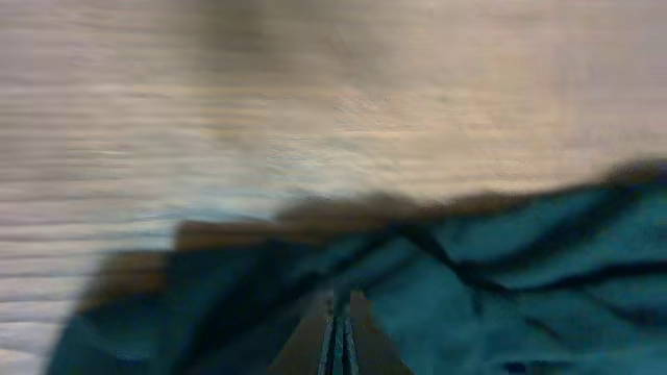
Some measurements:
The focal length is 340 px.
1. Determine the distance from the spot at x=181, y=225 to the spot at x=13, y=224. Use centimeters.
About 8.0 cm
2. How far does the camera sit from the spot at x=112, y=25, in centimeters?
About 16.6 cm
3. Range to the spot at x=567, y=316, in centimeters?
About 24.0 cm
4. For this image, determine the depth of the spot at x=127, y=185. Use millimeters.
About 178 mm
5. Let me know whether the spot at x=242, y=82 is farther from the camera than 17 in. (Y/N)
N
